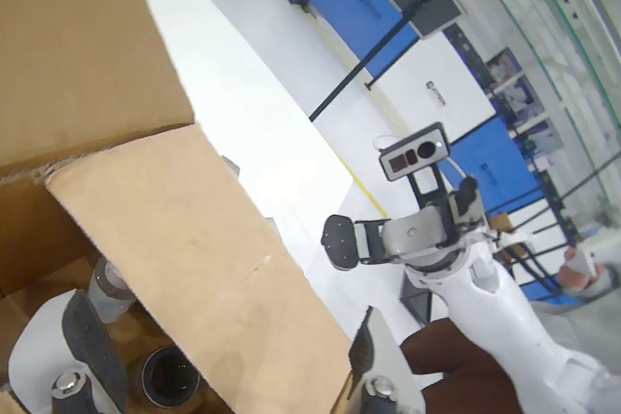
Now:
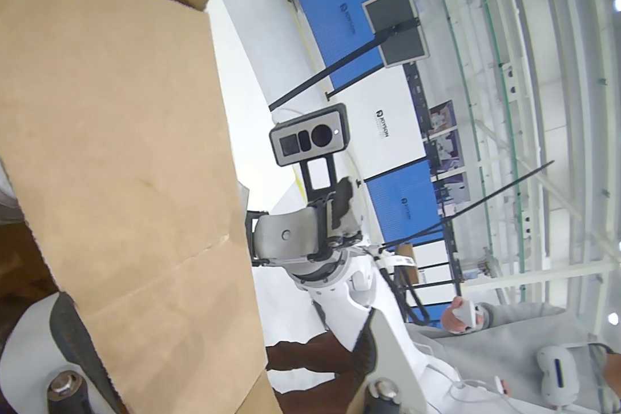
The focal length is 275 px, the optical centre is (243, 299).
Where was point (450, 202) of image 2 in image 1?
[540, 154]
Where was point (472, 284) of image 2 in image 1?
[594, 242]
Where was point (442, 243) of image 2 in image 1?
[543, 203]
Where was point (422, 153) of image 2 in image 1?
[491, 110]
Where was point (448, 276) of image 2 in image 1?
[561, 239]
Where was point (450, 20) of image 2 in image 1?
out of view
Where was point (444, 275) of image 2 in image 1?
[557, 238]
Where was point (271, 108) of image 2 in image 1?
[312, 119]
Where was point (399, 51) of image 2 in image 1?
[432, 19]
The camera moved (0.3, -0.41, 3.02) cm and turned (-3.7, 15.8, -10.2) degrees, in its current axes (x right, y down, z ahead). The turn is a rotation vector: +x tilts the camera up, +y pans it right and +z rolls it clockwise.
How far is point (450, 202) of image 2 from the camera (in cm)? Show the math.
Match in image 1: (540, 154)
Lens distortion: too large to triangulate
Estimated depth ≈ 487.1 cm
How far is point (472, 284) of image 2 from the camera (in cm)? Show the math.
Match in image 1: (594, 242)
Lens distortion: too large to triangulate
Estimated depth ≈ 480.7 cm
